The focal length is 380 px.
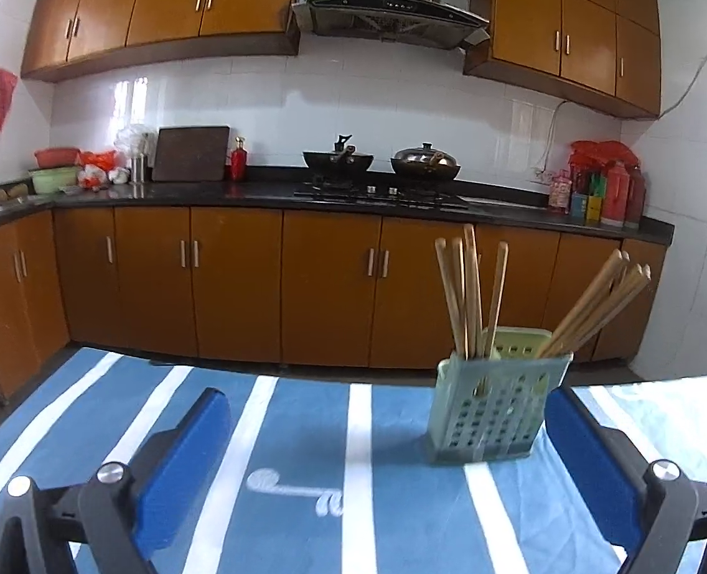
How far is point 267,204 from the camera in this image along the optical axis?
1368 mm

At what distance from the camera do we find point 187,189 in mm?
1519

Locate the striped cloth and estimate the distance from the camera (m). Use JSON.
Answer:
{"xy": [297, 565], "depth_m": 0.248}

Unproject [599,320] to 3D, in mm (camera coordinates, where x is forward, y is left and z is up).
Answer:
(300, -226, -31)

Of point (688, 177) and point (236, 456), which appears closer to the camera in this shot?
point (236, 456)

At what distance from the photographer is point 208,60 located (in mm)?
1653

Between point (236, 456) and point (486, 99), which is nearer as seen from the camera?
point (236, 456)

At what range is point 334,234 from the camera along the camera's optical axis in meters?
1.415

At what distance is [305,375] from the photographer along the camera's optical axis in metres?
1.605

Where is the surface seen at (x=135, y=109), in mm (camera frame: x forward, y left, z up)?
(1705, 1228, 970)

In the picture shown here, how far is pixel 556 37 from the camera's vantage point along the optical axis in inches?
52.44

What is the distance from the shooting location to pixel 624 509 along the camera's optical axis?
56mm

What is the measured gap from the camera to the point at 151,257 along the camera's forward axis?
1.401 meters

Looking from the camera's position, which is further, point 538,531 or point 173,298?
point 173,298

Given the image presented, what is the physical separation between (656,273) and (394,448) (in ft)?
6.247

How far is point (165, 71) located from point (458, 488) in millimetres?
2209

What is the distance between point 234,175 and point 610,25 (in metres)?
2.102

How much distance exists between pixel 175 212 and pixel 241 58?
0.942 m
